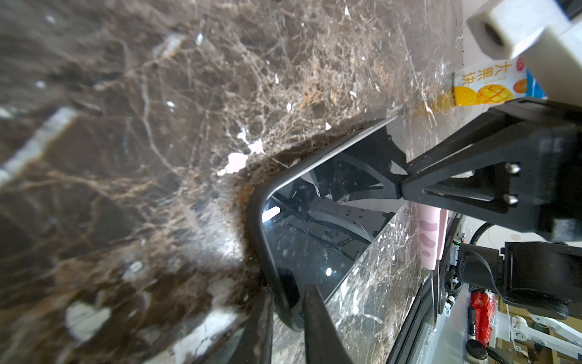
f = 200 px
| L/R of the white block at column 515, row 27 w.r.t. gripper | right |
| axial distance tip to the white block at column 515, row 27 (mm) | 67 |
